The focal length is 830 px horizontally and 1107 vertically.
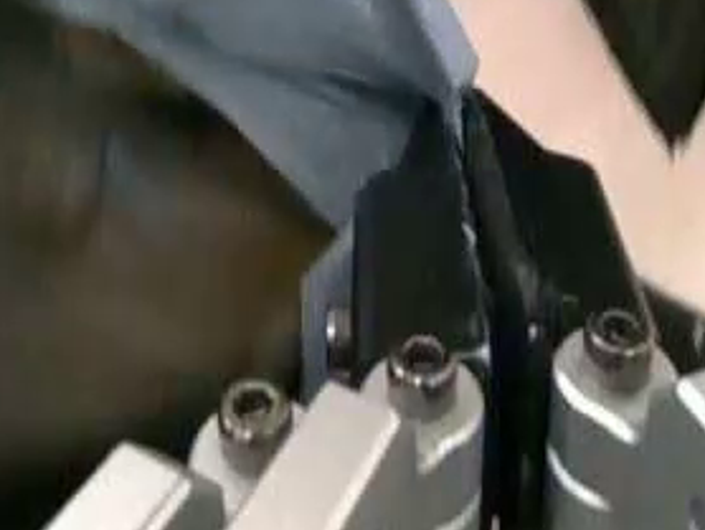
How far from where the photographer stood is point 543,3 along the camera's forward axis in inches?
16.81

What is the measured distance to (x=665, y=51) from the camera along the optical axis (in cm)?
32.7

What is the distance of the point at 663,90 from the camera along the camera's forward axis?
33.5cm

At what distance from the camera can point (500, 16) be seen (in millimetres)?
446

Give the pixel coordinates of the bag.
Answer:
(254, 6)
